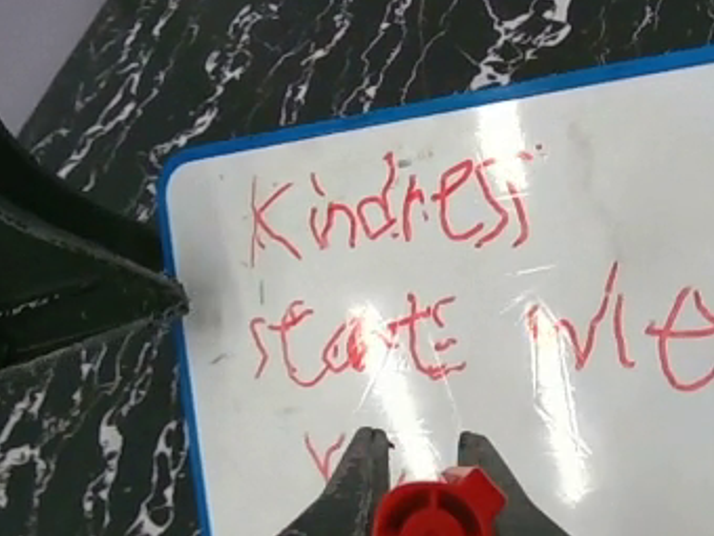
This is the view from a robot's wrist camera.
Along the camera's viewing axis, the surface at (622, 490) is 0.287 metres out.
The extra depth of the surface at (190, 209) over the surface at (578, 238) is 0.091 metres.
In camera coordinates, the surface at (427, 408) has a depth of 0.324 metres.
